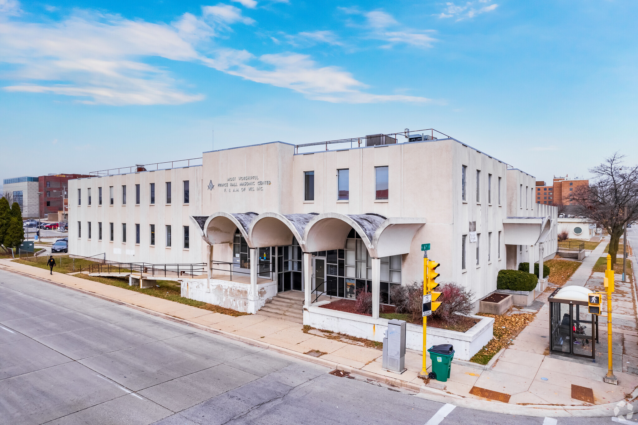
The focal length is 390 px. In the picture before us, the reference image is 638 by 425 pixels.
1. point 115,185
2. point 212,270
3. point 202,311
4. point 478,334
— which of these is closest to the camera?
point 478,334

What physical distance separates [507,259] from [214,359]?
19.4 metres

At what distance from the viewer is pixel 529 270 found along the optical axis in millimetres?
24000

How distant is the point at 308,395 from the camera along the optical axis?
402 inches

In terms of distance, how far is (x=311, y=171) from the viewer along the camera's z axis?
66.5 ft

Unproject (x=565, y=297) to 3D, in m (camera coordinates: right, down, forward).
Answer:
(8.20, 2.83, 12.93)

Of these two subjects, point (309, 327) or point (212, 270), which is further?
point (212, 270)

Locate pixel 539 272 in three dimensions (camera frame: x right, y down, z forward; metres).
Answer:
(13.78, 3.77, 24.28)

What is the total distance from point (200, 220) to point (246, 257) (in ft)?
11.7

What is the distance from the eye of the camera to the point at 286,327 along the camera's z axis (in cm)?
1638

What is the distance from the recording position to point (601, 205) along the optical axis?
37875mm

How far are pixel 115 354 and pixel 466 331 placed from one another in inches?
468

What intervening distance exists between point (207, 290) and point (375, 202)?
33.2ft

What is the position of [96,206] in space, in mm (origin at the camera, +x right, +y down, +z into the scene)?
(-19974, -544, 34812)

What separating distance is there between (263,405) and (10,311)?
16597 millimetres

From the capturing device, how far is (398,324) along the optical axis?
37.9 ft

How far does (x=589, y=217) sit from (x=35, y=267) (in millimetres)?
55943

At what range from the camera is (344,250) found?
62.1 ft

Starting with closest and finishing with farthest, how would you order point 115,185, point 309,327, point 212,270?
point 309,327 → point 212,270 → point 115,185

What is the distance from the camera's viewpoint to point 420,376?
36.6 feet

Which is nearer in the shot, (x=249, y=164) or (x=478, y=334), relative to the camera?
(x=478, y=334)

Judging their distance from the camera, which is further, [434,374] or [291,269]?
[291,269]

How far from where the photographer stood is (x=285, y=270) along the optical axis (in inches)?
827
